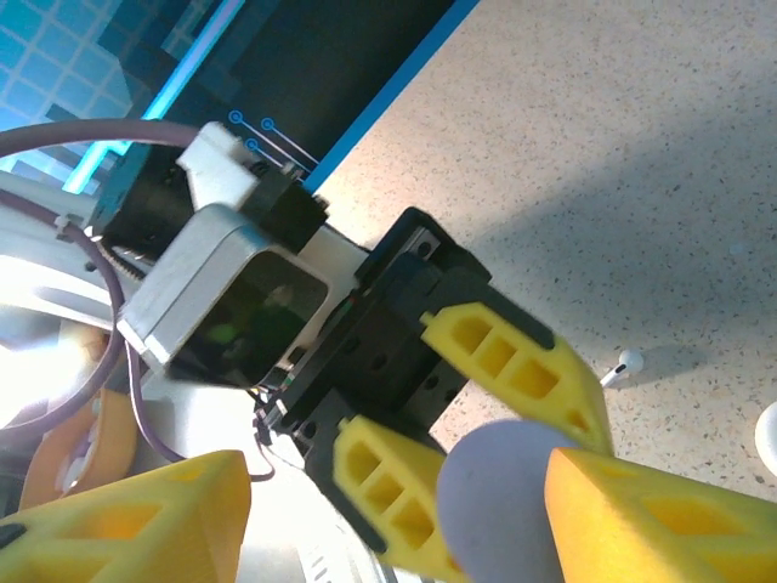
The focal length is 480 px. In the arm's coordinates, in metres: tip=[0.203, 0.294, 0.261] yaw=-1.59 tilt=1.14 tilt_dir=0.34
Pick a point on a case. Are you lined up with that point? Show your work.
Case: pixel (504, 492)
Spot straight below the gripper: (484, 496)
Offset right in the picture: about 0.005 m
Offset up in the picture: about 0.000 m
Picture right, in the arm's axes = (cos(yaw), sin(yaw)) = (cos(-1.59), sin(-1.59)) = (-0.019, -1.000)
Picture up, in the arm's axes = (-sin(yaw), cos(yaw)) = (1.000, -0.019)
Move = offset right * picture right + offset up * picture up = 0.005 * (-0.019, -1.000) + 0.000 * (1.000, -0.019) = (0.000, -0.005) m
Target = tip + move = (0.203, 0.294) + (0.000, -0.005) = (0.203, 0.289) m
Length of the move = sqrt(0.000^2 + (-0.005)^2) = 0.005 m
Lined up (within 0.02 m)? 0.005 < 0.02, so yes
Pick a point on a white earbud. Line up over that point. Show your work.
White earbud: pixel (622, 362)
Spot straight below the gripper: (484, 496)
Offset right in the picture: about 0.001 m
Offset up in the picture: about 0.105 m
Picture right, in the arm's axes = (cos(yaw), sin(yaw)) = (cos(-1.59), sin(-1.59)) = (-0.019, -1.000)
Picture up, in the arm's axes = (-sin(yaw), cos(yaw)) = (1.000, -0.019)
Move = offset right * picture right + offset up * picture up = 0.001 * (-0.019, -1.000) + 0.105 * (1.000, -0.019) = (0.105, -0.003) m
Target = tip + move = (0.203, 0.294) + (0.105, -0.003) = (0.308, 0.291) m
Length of the move = sqrt(0.105^2 + (-0.003)^2) = 0.105 m
Already lined up (within 0.02 m)? 0.105 >= 0.02, so no
